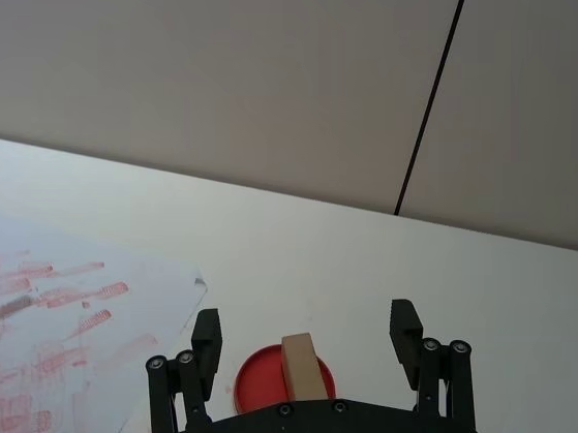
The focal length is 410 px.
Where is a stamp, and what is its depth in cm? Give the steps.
Location: (298, 368)
Opposite edges: (284, 372), (318, 364)
Apparent size = √((318 − 284)² + (372 − 364)²) = 35 px
Actual size ≈ 2.2 cm
Depth = focal length × actual size ÷ apparent size = 410 × 2.2 ÷ 35 = 25.8 cm
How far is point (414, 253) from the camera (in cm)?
40.0
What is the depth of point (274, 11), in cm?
37.2
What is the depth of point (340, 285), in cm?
35.1
